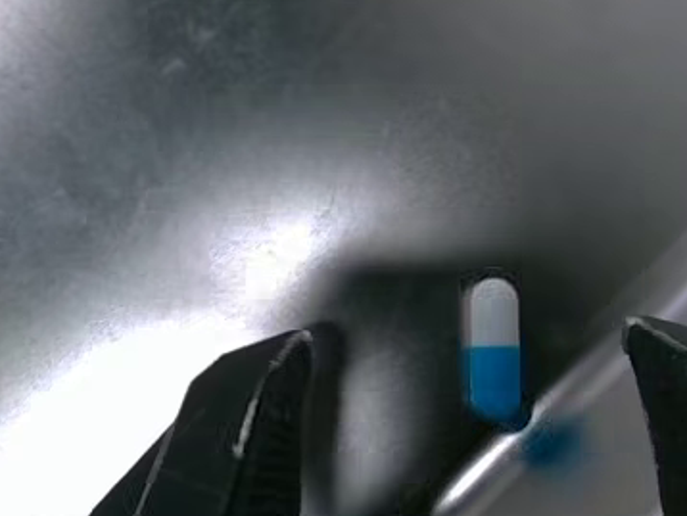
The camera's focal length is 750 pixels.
Need to know how long the small blue-white capsule is before moving on. (in centimeters)
2.1
Find the distance between the small blue-white capsule and the camera. (in centimeters)
11.2
